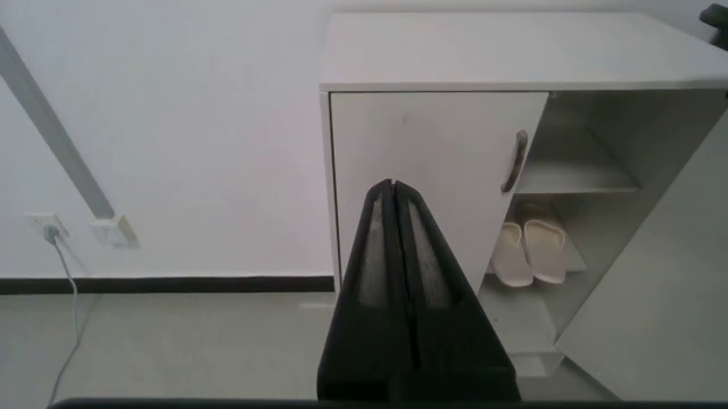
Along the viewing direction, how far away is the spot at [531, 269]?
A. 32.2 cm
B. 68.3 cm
B
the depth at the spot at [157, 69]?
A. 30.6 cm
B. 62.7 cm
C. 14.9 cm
B
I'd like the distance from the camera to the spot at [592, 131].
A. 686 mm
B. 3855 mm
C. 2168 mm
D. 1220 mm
A
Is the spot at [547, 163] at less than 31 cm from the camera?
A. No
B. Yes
A
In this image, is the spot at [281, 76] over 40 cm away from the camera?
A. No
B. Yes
B
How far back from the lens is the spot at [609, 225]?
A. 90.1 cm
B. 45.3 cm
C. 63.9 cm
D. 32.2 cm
C
